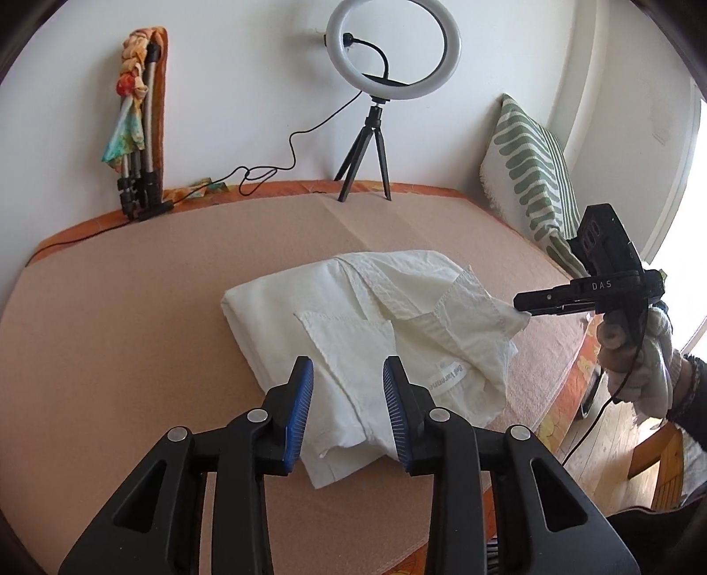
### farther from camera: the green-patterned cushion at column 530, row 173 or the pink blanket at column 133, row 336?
the green-patterned cushion

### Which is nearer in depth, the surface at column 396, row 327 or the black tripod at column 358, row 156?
The nearer one is the surface at column 396, row 327.

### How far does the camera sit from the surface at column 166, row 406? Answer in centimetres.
It's roughly 16.7 centimetres from the lens.

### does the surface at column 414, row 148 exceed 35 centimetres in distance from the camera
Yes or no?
yes

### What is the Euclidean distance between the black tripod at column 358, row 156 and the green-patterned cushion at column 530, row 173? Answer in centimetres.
Best guess: 60.1 centimetres.

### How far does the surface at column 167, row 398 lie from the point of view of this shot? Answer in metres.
Its depth is about 0.173 metres.

